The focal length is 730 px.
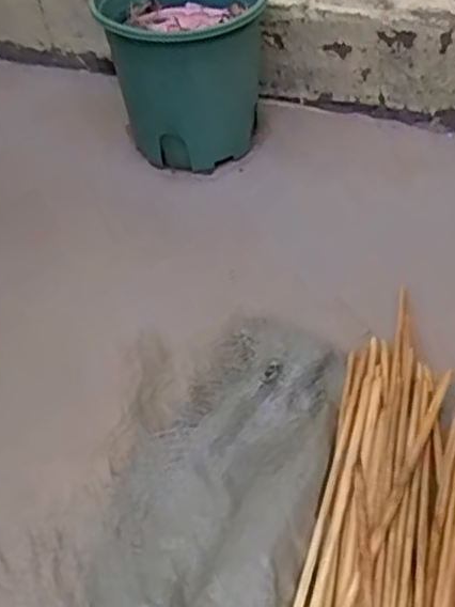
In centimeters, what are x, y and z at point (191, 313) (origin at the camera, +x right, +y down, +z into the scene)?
(-5.1, 1.4, 105.9)

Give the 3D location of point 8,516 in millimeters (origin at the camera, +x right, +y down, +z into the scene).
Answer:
(-201, 195, 698)

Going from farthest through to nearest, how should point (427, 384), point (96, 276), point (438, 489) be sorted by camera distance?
point (96, 276) → point (427, 384) → point (438, 489)

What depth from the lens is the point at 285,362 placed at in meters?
0.727

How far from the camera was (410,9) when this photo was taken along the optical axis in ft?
3.228

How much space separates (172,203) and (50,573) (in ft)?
1.693

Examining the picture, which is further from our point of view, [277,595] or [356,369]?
[356,369]

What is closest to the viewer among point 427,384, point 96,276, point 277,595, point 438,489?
point 277,595

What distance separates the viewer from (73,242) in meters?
0.978

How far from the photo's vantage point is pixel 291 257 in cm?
110.9

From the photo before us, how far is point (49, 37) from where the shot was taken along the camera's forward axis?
121.7 cm

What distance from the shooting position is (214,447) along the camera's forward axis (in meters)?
0.706

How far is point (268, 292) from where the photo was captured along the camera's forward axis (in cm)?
110.6

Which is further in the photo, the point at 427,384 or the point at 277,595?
the point at 427,384

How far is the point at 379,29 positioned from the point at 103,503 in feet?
2.364

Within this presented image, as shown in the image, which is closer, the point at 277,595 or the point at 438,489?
the point at 277,595

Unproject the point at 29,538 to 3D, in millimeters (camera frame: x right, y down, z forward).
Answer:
(-174, 207, 672)

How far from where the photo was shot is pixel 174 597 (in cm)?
60.8

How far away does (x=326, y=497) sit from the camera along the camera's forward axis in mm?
633

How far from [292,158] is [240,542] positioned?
623mm

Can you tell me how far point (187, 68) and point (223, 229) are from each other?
0.233 m

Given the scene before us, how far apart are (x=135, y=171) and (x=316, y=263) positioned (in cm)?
30.7

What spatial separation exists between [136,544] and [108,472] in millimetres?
80
